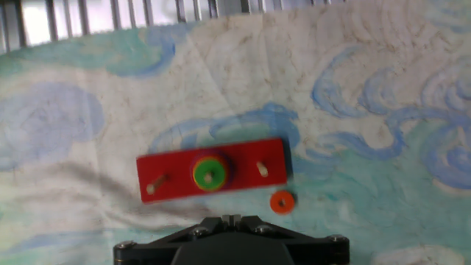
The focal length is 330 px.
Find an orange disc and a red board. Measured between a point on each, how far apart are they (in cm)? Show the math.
Orange disc: at (282, 199), depth ≈ 41.3 cm
Red board: at (171, 164), depth ≈ 40.3 cm
Gap across the image ≈ 14.3 cm
Depth gap = 41.3 − 40.3 = 1.0 cm
Total distance = √(gap across the image² + depth gap²) = √(14.3² + 1.0²) = 14.3 cm
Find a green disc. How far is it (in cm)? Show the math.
Pixel: (210, 174)
Opposite edges: (193, 174), (227, 174)
Size in pixels = 227 − 193 = 34 px
True size ≈ 3.8 cm
Depth = focal length × true size ÷ size in pixels = 330 × 3.8 ÷ 34 = 36.9 cm
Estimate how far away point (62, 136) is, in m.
0.41
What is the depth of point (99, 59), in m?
0.41
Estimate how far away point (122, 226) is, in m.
0.41
